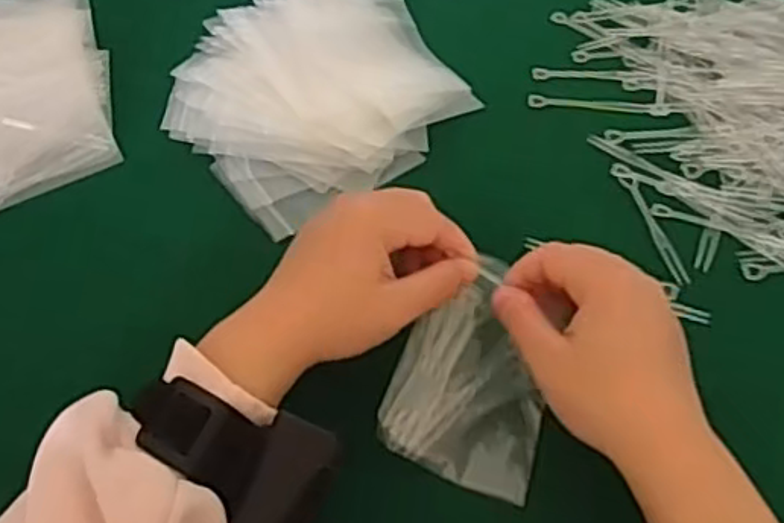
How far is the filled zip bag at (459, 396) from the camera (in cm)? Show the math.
Edges: (482, 256), (484, 495)
Actual span ~ 12.2 cm
Span in pixels = sqrt((484 - 482)**2 + (495 - 256)**2) = 239 px
Focal length ~ 880 px
Depth = focal length * actual span / span in pixels = 880 * 12.2 / 239 = 44.9 cm
